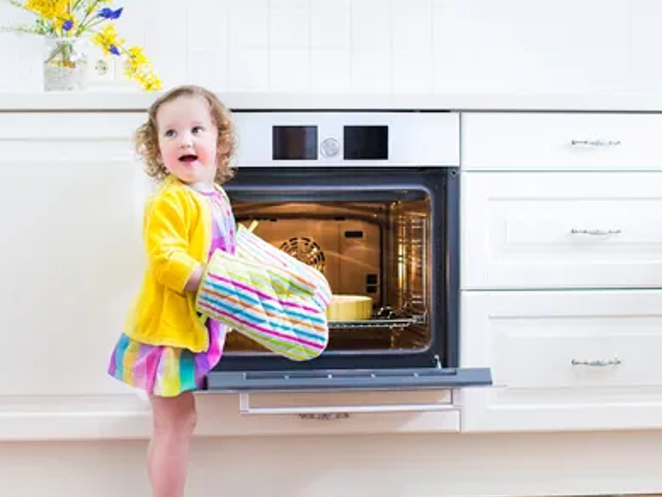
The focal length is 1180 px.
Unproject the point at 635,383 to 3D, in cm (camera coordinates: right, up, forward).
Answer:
(64, -28, 248)

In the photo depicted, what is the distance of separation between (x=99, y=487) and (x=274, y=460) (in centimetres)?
37

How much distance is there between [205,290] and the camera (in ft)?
6.81

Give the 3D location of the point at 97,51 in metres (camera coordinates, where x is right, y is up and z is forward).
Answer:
(-0.57, 0.48, 2.89)

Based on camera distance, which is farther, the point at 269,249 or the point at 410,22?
the point at 410,22

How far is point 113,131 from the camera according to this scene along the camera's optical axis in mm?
2362

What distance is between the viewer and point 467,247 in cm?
242

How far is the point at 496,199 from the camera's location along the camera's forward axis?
244 cm

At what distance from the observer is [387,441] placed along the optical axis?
250 cm

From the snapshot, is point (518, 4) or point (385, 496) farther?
point (518, 4)

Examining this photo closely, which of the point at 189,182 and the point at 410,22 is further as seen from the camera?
the point at 410,22

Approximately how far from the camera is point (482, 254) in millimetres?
2430

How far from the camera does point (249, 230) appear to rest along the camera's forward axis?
226 cm

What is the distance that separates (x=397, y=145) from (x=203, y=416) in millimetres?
675

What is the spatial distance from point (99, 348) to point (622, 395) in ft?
3.57

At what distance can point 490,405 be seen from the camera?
2448mm

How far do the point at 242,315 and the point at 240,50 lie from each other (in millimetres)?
1091

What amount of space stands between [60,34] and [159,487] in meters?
1.02

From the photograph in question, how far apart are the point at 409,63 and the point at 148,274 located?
1.14 m

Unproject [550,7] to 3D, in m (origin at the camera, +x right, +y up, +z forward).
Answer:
(0.58, 0.63, 3.07)

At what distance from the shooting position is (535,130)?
2.44m
